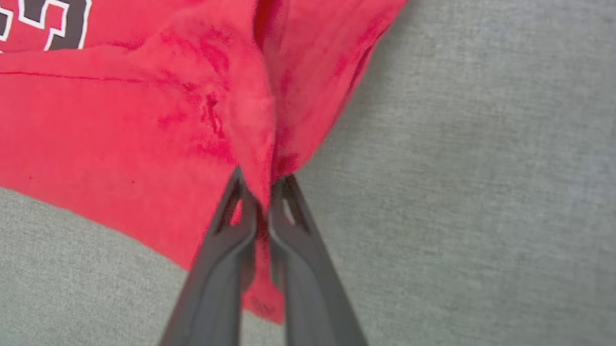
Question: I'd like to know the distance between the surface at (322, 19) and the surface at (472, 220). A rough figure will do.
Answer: About 10cm.

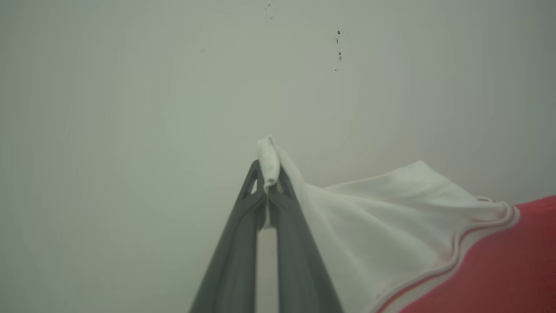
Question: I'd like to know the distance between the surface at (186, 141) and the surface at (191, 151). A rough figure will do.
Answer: About 2cm.

